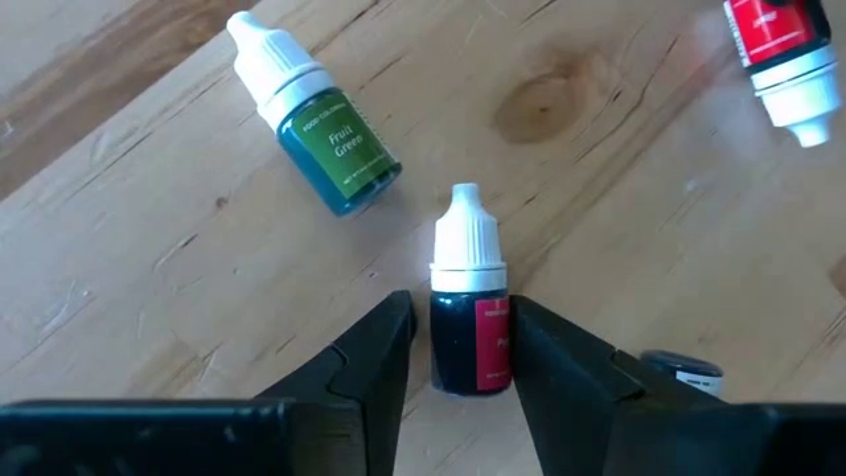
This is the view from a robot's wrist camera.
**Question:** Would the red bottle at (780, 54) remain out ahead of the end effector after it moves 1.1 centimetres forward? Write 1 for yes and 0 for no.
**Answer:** 1

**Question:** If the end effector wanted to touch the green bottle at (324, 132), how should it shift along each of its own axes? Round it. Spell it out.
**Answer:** Three centimetres to the left / five centimetres up / one centimetre back

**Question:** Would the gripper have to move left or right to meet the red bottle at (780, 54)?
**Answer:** Right

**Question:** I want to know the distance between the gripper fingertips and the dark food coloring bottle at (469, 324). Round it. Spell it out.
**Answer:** Two centimetres

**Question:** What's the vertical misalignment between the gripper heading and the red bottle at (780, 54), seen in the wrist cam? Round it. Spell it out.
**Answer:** Six centimetres up

